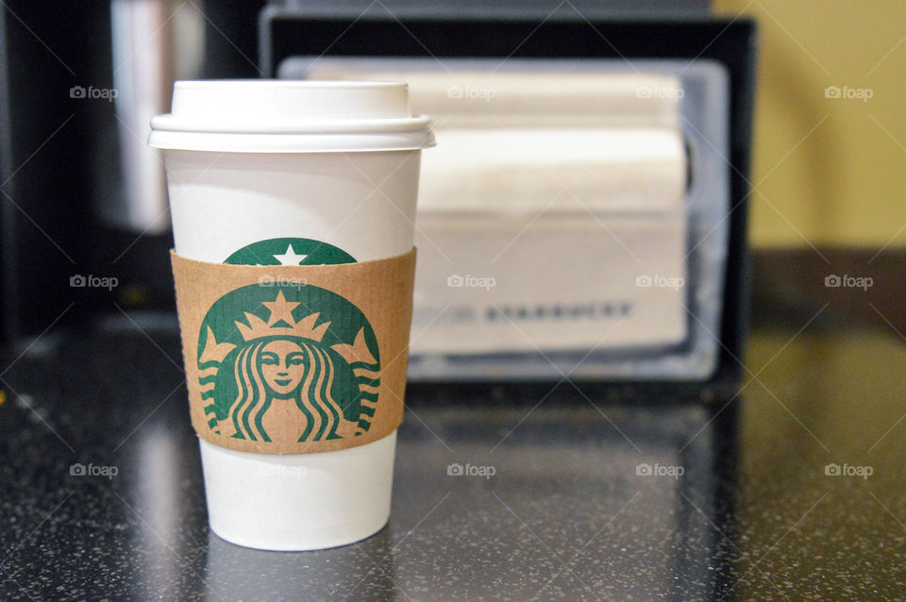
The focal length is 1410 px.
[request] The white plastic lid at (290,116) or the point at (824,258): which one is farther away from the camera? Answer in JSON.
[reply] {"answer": "point at (824,258)"}
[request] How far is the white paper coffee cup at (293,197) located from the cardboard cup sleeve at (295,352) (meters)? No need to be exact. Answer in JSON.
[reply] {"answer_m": 0.05}
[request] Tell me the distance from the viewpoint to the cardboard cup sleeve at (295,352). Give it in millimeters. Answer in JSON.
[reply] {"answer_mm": 460}
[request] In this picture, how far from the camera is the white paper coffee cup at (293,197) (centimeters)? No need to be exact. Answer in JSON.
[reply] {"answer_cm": 45}
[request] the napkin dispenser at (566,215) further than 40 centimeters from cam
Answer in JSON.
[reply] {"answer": true}
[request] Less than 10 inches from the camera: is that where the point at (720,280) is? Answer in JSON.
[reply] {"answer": false}
